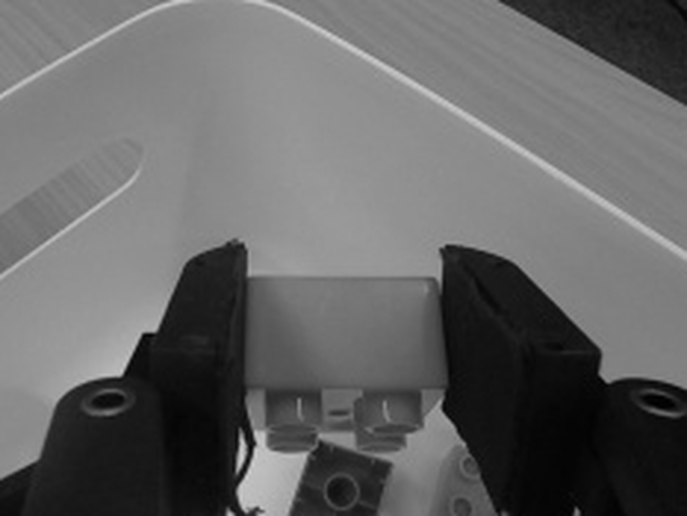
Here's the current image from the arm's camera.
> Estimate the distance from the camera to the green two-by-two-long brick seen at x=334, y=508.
About 23.7 cm.
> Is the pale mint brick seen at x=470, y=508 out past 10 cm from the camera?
Yes.
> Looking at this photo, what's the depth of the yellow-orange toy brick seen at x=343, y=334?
About 9.5 cm.
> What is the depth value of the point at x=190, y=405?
About 7.2 cm.
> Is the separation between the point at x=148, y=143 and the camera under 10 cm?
No.
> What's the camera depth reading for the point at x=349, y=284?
About 9.9 cm.
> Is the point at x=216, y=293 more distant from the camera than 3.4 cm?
Yes.
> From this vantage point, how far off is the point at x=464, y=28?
About 41.4 cm.
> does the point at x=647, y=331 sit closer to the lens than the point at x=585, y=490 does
No.
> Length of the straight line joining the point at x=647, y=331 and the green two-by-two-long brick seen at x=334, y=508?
About 12.6 cm.
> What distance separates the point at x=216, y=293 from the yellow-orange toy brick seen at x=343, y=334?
About 2.1 cm.
